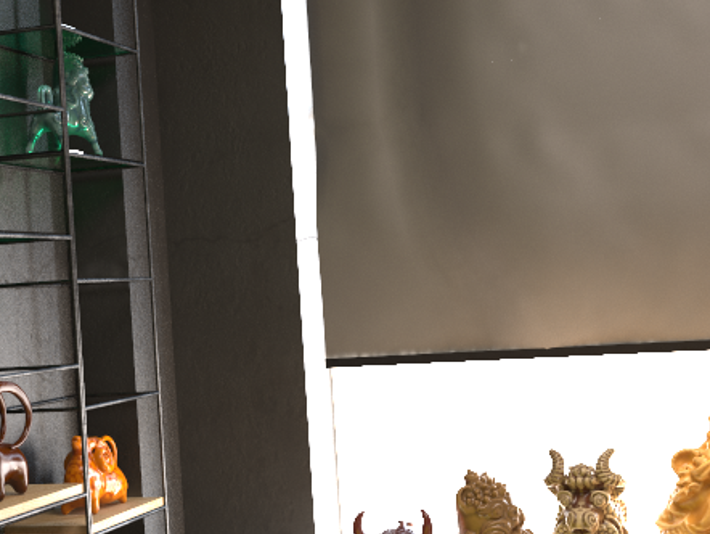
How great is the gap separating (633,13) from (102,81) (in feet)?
5.19

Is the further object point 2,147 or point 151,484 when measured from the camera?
point 151,484

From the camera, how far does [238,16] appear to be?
4.46 m

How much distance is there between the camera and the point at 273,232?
14.5 ft

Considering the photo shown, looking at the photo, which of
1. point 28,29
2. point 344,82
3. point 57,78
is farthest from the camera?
point 344,82

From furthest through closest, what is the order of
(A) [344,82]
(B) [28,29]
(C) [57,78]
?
1. (A) [344,82]
2. (C) [57,78]
3. (B) [28,29]

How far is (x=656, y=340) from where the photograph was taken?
4119 millimetres

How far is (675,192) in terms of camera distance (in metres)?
4.09

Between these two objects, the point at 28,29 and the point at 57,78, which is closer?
the point at 28,29

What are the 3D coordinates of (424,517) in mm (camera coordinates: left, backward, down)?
(-176, -3595, 632)

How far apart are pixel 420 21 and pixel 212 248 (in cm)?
96

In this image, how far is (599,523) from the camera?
3.52 metres

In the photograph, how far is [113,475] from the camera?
4008 mm

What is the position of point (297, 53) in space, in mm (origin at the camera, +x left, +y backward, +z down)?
(183, -4548, -681)

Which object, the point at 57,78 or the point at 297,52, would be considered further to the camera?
the point at 297,52

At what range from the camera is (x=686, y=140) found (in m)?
4.09

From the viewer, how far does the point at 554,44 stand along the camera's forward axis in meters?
4.18

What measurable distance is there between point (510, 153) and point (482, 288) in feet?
1.34

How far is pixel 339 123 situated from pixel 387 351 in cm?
72

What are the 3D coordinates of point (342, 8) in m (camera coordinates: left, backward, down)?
(0.04, -4.37, -0.79)

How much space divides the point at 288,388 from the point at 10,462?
1.14 m

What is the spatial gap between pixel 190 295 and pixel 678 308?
1.51 m

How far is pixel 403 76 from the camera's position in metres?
4.33
